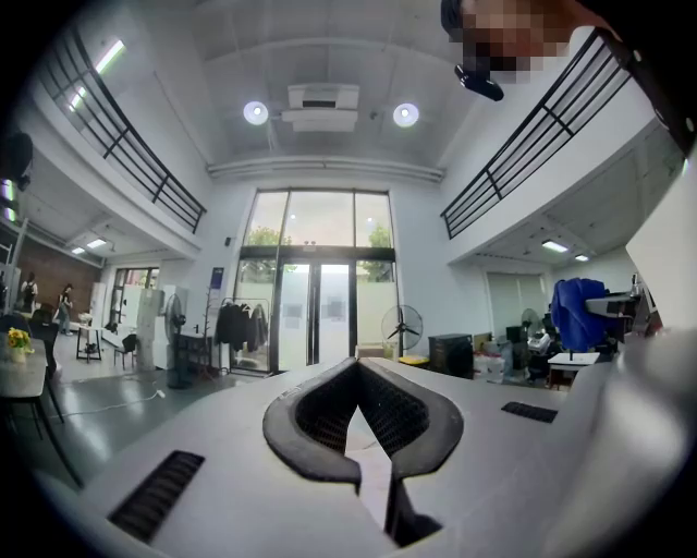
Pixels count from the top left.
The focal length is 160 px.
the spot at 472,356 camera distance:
2.3 meters
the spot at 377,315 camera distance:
3.3 meters
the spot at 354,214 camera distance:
3.9 meters
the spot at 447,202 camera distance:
3.7 meters
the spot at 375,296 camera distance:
3.4 meters
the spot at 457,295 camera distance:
3.3 meters
